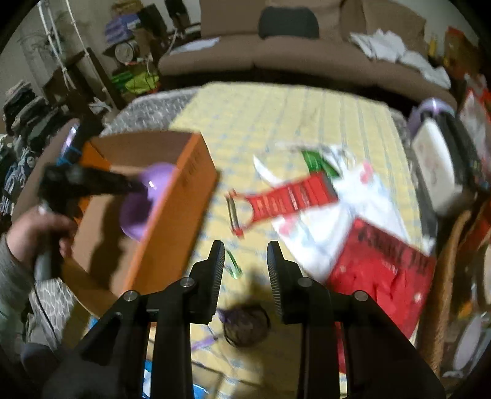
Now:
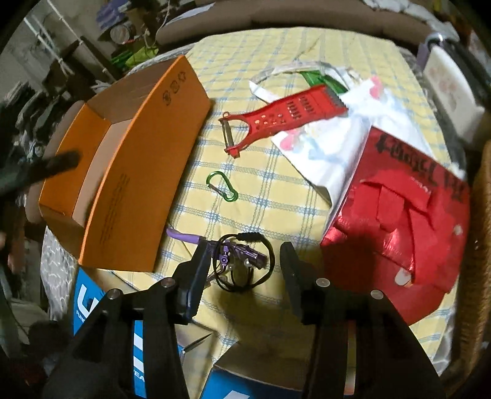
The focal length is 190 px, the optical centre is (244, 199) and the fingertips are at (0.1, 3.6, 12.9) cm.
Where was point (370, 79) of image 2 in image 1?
[362, 164]
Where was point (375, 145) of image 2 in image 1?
[357, 236]
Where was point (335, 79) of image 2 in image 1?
[332, 165]
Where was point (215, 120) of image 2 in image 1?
[221, 194]
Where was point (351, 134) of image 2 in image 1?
[338, 224]
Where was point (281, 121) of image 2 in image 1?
[281, 207]
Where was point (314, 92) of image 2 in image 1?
[312, 180]
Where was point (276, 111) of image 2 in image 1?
[277, 197]
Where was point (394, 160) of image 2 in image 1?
[370, 249]
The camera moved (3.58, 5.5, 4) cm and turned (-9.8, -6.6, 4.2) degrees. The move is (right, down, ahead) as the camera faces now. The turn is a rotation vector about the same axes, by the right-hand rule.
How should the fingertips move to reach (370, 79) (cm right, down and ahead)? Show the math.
Match in image 1: (362, 164)
Lens distortion: too large to triangulate
Depth by eye ≈ 17.6 cm
Right of the camera ≈ 17.2 cm
Down from the camera ≈ -16.4 cm
From the fingertips = (right, down, depth) - fingertips = (17.2, -16.4, 17.6) - (0.1, 3.6, 12.9) = (17.1, -20.0, 4.7) cm
Between the fingers? no
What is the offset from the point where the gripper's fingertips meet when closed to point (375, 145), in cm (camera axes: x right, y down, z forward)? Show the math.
Match in image 1: (357, 236)
Lens distortion: too large to triangulate
Depth by eye ≈ 15.1 cm
Right of the camera ≈ 13.1 cm
Down from the camera ≈ -5.4 cm
From the fingertips = (right, down, depth) - fingertips = (13.1, -5.4, 15.1) - (0.1, 3.6, 12.9) = (13.0, -9.0, 2.2) cm
Between the fingers? no
